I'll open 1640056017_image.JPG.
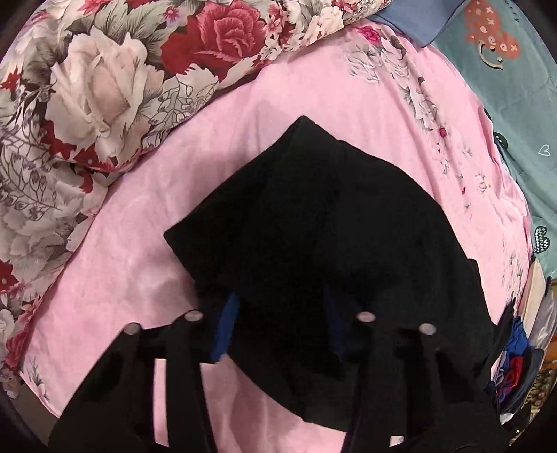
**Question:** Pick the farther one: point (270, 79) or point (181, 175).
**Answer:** point (270, 79)

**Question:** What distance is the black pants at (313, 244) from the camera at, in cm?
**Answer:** Approximately 11.5 centimeters.

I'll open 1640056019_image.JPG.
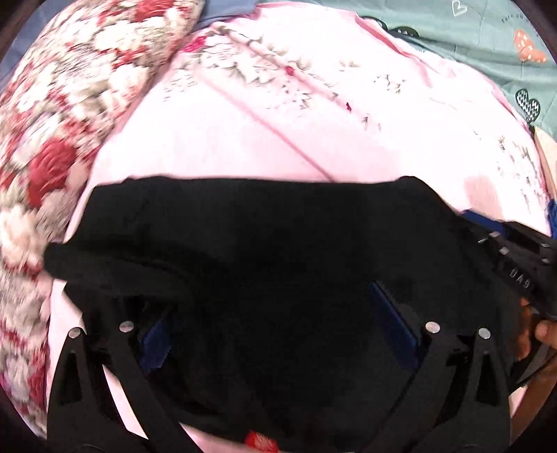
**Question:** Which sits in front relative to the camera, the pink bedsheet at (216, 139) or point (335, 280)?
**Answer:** The nearer one is point (335, 280).

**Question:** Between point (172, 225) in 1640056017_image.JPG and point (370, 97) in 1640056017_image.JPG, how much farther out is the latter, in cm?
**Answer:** by 7.5 centimeters

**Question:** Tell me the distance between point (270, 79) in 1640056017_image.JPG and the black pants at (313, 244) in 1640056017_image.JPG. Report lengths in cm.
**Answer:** They're about 15.0 centimeters apart.

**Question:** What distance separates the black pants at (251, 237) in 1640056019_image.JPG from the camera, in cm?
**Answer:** About 14.7 centimeters from the camera.

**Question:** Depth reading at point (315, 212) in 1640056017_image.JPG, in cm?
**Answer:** Point (315, 212) in 1640056017_image.JPG sits about 11.8 centimeters away.

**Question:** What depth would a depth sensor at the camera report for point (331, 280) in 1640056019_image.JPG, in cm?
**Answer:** I'd say 13.5 centimeters.

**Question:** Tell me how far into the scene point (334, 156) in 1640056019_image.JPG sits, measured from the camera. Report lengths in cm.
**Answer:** Somewhere near 19.0 centimeters.

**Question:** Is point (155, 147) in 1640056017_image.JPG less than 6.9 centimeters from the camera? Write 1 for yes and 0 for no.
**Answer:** 0

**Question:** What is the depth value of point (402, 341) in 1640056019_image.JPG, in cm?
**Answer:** I'd say 6.8 centimeters.

